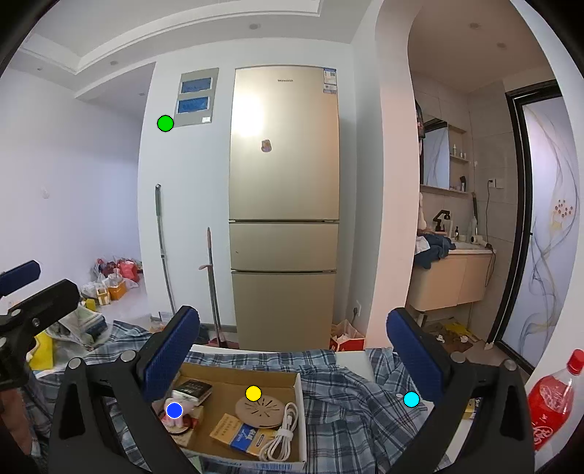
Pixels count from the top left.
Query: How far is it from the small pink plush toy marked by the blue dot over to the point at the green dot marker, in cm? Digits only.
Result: 184.4
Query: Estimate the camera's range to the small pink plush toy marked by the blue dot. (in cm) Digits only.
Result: 22.1
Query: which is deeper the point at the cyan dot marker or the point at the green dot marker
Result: point at the green dot marker
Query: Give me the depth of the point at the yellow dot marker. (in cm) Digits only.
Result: 33.5
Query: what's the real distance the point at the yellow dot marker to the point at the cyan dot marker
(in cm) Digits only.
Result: 27.7
